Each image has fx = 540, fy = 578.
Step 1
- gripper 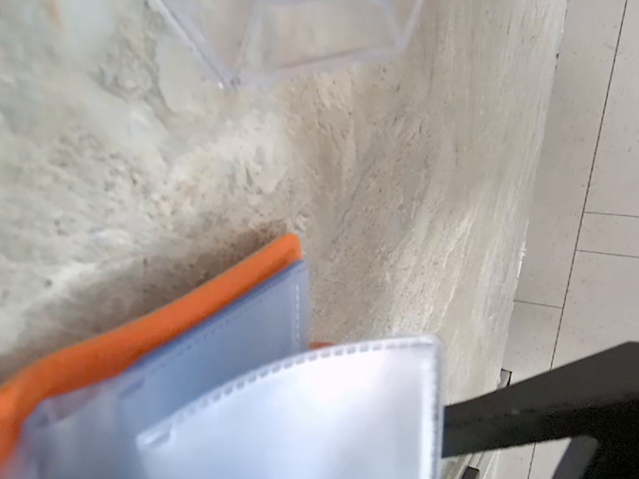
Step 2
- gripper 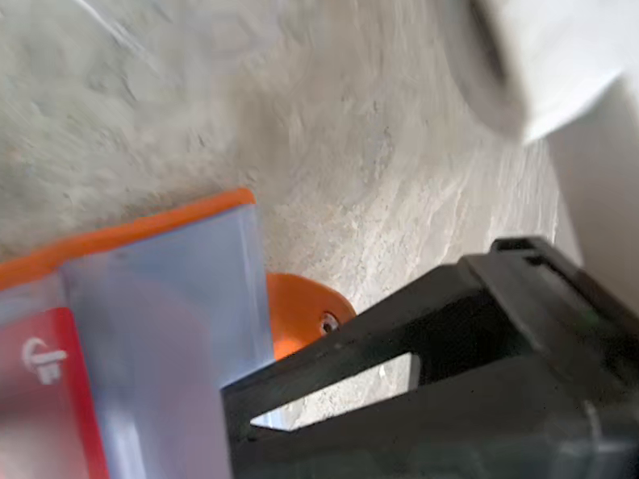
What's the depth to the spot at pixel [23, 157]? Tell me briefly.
12.2 cm, roughly.
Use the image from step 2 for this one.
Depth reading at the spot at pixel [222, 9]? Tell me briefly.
Roughly 17.8 cm.
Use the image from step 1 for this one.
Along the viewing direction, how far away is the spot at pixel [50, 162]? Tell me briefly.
Depth: 6.8 cm.
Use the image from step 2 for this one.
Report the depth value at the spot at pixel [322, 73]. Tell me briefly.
Roughly 22.7 cm from the viewpoint.
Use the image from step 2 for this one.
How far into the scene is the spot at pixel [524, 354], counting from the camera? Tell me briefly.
Roughly 11.3 cm from the viewpoint.
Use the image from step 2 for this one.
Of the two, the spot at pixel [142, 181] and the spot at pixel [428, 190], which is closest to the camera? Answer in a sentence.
That would be the spot at pixel [142, 181].
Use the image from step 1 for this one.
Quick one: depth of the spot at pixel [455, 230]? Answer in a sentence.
I'd say 28.9 cm.
